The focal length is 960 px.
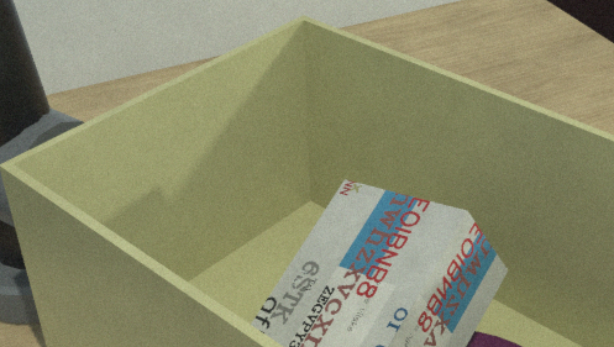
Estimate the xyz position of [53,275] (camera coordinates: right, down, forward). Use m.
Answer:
(-0.153, 0.062, 0.580)

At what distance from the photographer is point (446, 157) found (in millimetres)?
666

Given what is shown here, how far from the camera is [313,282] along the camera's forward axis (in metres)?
0.564

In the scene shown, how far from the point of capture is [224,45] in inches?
40.22

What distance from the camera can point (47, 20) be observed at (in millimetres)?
928

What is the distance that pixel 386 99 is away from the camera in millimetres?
682

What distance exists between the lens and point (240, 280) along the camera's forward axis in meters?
0.723

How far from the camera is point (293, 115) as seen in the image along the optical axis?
2.432 ft

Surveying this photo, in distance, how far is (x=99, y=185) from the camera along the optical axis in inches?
24.39

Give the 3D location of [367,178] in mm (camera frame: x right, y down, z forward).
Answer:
(47, 4, 737)

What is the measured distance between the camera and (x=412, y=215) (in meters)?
0.557

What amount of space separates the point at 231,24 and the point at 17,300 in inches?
17.07

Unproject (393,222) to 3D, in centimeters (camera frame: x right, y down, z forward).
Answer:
(5.1, 2.9, 56.1)
